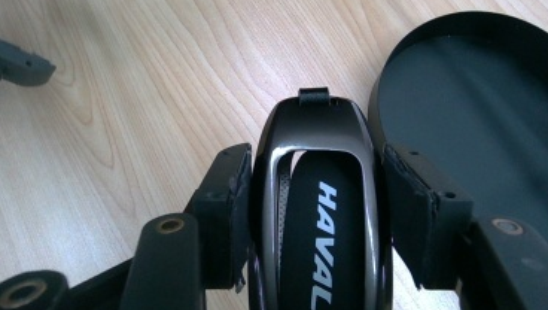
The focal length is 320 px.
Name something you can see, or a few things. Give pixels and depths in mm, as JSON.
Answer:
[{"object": "HAVAL key fob", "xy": [317, 224], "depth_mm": 85}]

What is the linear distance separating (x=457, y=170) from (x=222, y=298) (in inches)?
7.36

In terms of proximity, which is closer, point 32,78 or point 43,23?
point 32,78

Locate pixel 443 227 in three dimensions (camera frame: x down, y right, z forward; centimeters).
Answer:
(1.5, 3.6, 6.7)

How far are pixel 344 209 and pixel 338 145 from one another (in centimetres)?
1.8

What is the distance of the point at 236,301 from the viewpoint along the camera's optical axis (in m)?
0.214

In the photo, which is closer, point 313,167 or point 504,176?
point 313,167

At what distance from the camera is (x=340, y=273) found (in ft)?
0.269

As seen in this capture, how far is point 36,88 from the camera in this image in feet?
0.841

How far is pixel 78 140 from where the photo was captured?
24.5 centimetres

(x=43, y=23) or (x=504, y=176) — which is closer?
(x=504, y=176)

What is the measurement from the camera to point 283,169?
9.1 centimetres

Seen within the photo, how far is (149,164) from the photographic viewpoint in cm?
23.9

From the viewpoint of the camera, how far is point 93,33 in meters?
0.267

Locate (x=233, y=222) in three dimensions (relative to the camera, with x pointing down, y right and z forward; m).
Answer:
(0.015, -0.009, 0.073)

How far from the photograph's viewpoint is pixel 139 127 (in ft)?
0.806

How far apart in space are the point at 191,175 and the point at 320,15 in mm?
164

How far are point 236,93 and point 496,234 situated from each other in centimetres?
21.2
